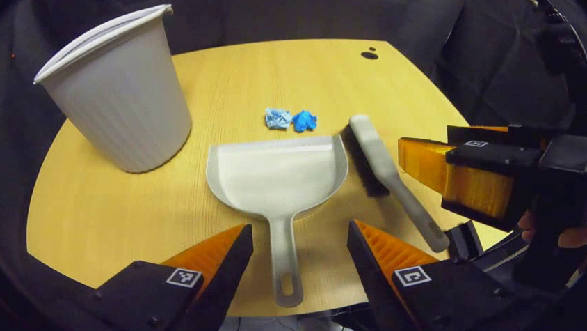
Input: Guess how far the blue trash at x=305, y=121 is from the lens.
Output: ~28.2 centimetres.
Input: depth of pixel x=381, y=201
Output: ~23.8 centimetres.
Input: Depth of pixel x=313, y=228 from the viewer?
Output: ~22.4 centimetres.
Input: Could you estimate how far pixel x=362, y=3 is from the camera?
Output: ~42.4 centimetres.
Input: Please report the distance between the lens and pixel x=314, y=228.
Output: ~22.4 centimetres.
